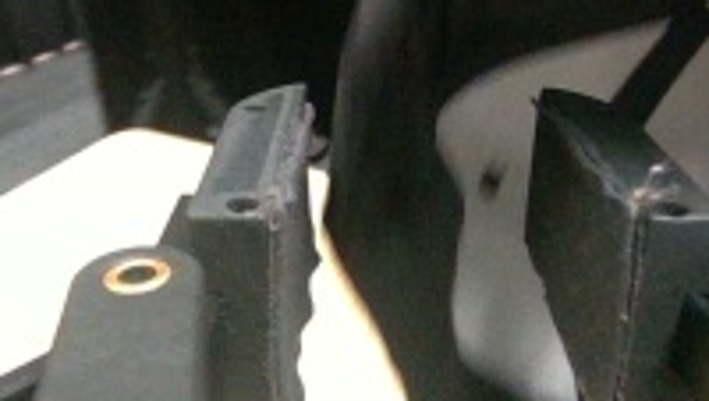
Q: Could you estimate how far point (143,179) is from the camera, in millimeters?
A: About 639mm.
Q: Is the separation between point (1,260) and the camera under 1000mm? True or false?
A: True.
Q: Depth difference? point (565,115) vs. point (97,314). Give it in millimeters.
A: About 30mm.
Q: Would you say point (214,26) is behind point (551,179), depth-wise, from the camera's view? True or false?
A: True.
Q: Camera distance of point (76,317), in millimeters?
A: About 65mm.
Q: Report the point-to-point distance between point (214,26) and point (97,314). Give it in millimeters.
A: About 1527mm.
Q: Tell me the distance between point (551,179) and point (76,317). Give it in millimeters.
A: About 59mm.
